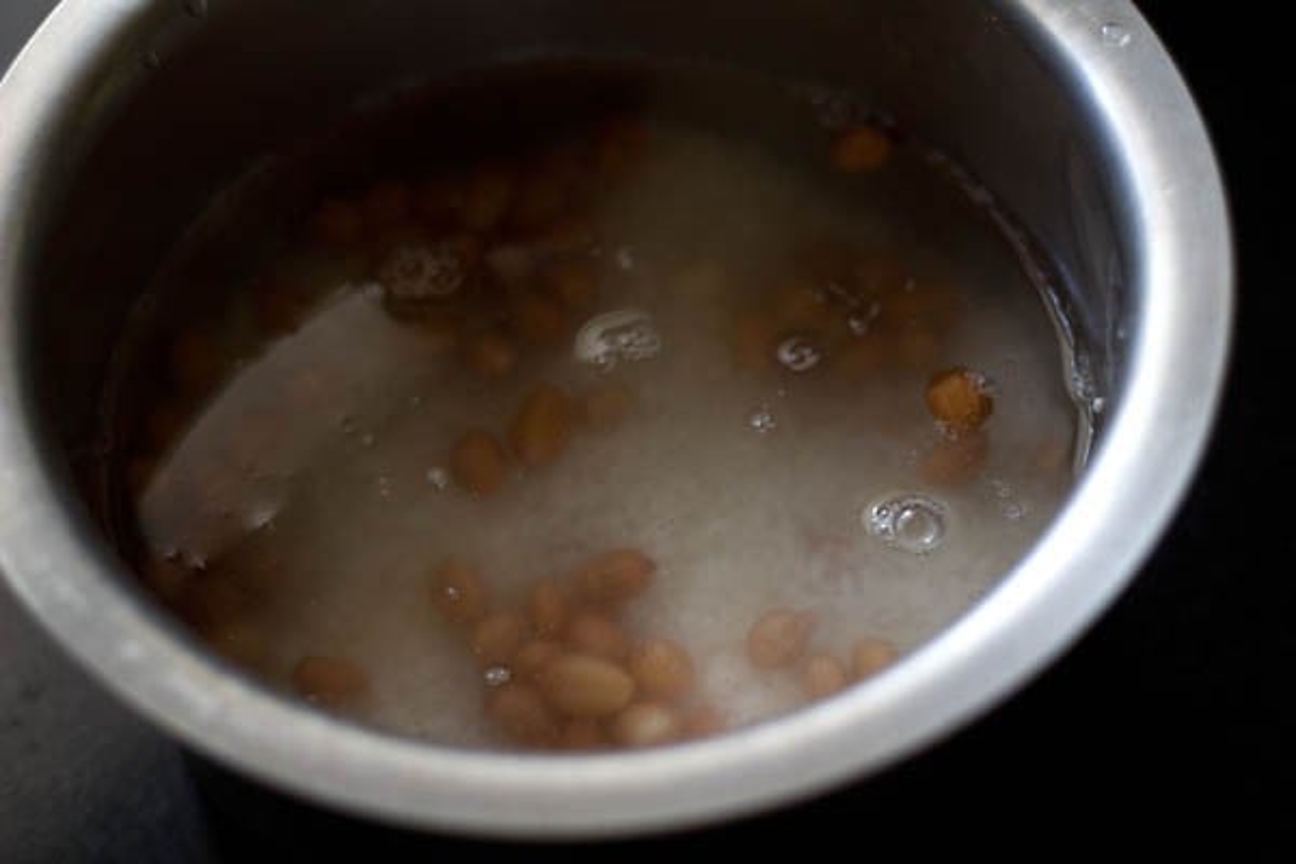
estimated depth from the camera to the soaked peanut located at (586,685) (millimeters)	381
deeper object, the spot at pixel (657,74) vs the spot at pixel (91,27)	spot at pixel (657,74)
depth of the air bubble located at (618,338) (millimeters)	427
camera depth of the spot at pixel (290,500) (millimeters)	410
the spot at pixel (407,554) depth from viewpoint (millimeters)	404
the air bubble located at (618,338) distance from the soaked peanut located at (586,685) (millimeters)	71
